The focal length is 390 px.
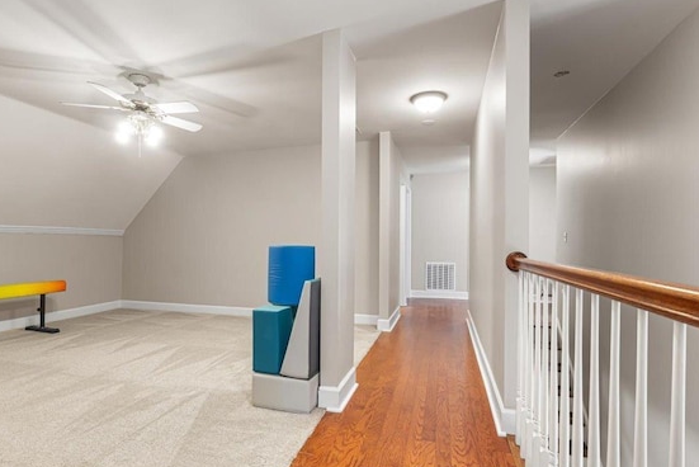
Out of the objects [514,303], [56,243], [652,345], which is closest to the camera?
[514,303]

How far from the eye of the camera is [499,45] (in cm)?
249

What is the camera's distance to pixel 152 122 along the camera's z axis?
306cm

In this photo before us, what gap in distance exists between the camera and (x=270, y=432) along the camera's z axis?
2079mm

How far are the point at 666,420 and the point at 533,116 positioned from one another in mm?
2942

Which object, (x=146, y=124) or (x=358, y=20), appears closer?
(x=358, y=20)

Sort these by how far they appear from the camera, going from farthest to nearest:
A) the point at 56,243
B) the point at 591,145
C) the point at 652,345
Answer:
the point at 56,243, the point at 591,145, the point at 652,345

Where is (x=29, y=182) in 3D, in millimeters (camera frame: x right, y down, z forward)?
(-3455, -554, 4037)

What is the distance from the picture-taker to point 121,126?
370 centimetres

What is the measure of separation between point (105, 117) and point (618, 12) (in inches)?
167

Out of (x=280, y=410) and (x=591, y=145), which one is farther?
(x=591, y=145)

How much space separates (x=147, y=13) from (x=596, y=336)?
104 inches

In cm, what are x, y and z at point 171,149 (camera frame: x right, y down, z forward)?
(-242, -114, 521)

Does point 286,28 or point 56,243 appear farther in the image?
point 56,243

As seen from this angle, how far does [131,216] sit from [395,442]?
17.2 ft

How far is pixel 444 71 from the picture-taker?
308 cm

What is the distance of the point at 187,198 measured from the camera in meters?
5.60

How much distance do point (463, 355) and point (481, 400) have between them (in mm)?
1055

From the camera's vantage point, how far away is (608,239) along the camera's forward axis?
11.6 feet

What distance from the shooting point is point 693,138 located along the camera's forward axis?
2399mm

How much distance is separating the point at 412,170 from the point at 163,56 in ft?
17.1

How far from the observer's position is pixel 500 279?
7.64ft

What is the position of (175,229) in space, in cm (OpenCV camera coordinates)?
(-257, -6, 562)
